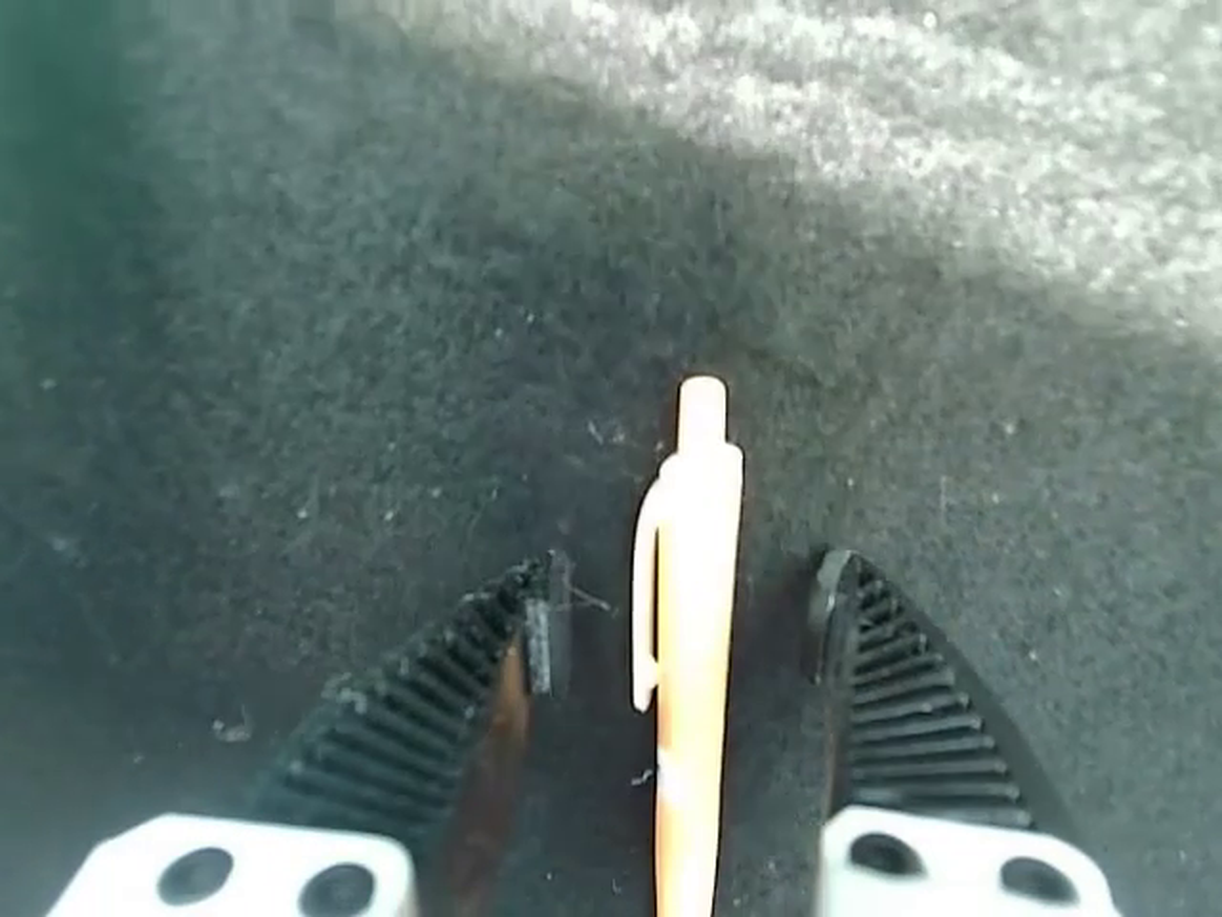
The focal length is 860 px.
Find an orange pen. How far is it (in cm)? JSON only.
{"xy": [694, 610], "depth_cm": 13.9}
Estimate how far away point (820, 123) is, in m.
0.118
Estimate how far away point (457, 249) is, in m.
0.127
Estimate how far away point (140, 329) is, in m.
0.135
